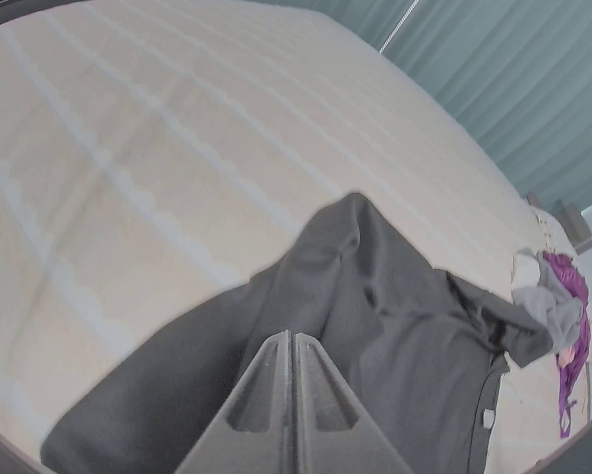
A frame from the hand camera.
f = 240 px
(1) farther from camera: the point at (383, 297) than the point at (340, 33)?
Solution: no
(2) Does the point at (236, 81) sit beyond the 400 mm mark from the camera?
Solution: no
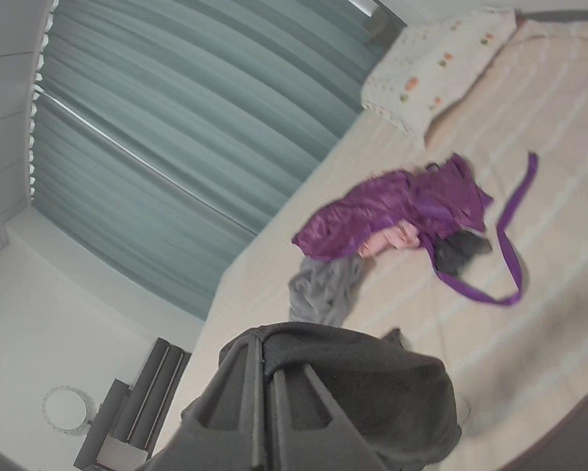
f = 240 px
(3) farther from camera: the point at (91, 345) than the point at (434, 342)?
Solution: yes
(4) Does the point at (219, 110) sit beyond the 2000 mm mark from the camera?
Solution: no
